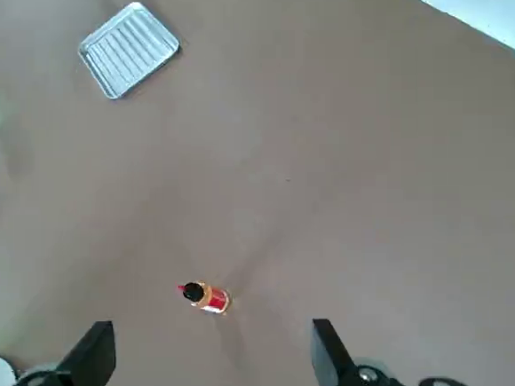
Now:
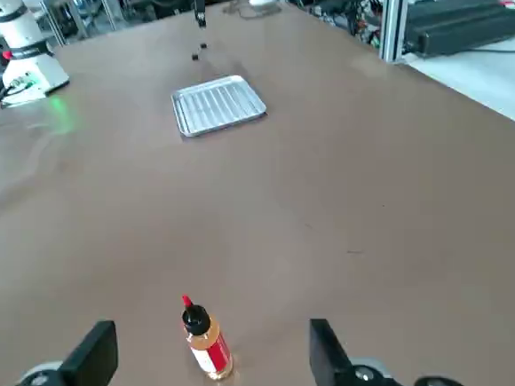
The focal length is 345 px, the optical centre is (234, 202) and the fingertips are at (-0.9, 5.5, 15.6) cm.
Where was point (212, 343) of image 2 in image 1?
[210, 299]
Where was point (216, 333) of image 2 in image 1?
[210, 292]
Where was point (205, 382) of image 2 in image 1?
[213, 316]
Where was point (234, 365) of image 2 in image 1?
[230, 296]
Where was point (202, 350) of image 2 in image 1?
[205, 306]
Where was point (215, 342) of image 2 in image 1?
[212, 297]
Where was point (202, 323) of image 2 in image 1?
[198, 293]
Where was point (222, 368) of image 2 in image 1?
[223, 305]
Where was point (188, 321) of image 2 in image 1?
[188, 296]
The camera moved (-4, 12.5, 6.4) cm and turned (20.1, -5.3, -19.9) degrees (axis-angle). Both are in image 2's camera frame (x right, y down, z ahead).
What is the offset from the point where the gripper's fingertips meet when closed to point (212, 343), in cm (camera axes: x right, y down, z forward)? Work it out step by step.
Match in image 1: (210, 299)
Lens distortion: small
Corrected for the turn = (210, 299) rotated by (-20.1, 5.3, 19.9) degrees = (180, 435)
Disparity in y = 435 - 343 = 92 px
Pixels from centre = 435 - 202 = 233 px
Depth = (focal length · move down - pixels from centre · move ahead) / disparity = (345 · 12.5 - 233 · 6.4) / 92 = (4312.5 - 1491.2) / 92 = 2821.3 / 92 = 30.7 cm
Right of the camera ≈ -2.0 cm
Down from the camera ≈ 12.7 cm
Offset = (right, down, depth) - fingertips = (-2.0, 12.7, 30.7) - (-0.9, 5.5, 15.6) = (-1.1, 7.2, 15.1) cm
If I closed now, would that point be between the fingertips? no
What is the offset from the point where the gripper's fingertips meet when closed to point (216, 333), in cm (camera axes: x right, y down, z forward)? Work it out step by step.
Match in image 1: (210, 292)
Lens distortion: small
Corrected for the turn = (210, 292) rotated by (-20.1, 5.3, 19.9) degrees = (183, 426)
Disparity in y = 426 - 333 = 93 px
Pixels from centre = 426 - 202 = 224 px
Depth = (focal length · move down - pixels from centre · move ahead) / disparity = (345 · 12.5 - 224 · 6.4) / 93 = (4312.5 - 1433.6) / 93 = 2878.9 / 93 = 31.0 cm
Right of the camera = (x - centre x) · depth / focal length = (216 - 234) · 31.0 / 345 = -1.6 cm
Down from the camera = (y - centre y) · depth / focal length = (333 - 202) · 31.0 / 345 = 11.8 cm
Offset = (right, down, depth) - fingertips = (-1.6, 11.8, 31.0) - (-0.9, 5.5, 15.6) = (-0.7, 6.3, 15.4) cm
If I closed now, would that point be between the fingertips? no
